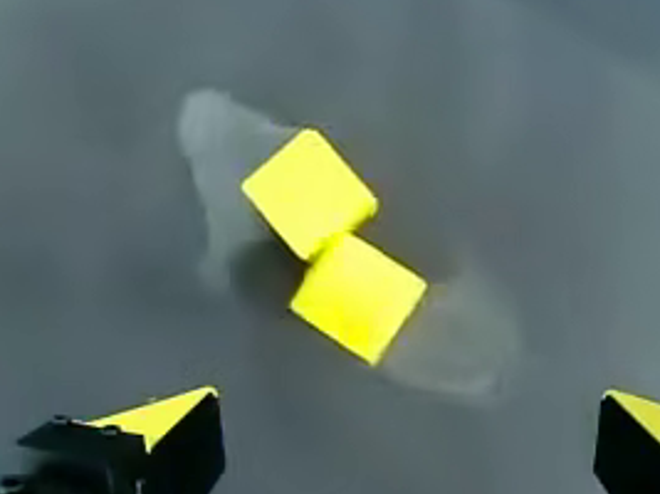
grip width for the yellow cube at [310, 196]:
3 cm.
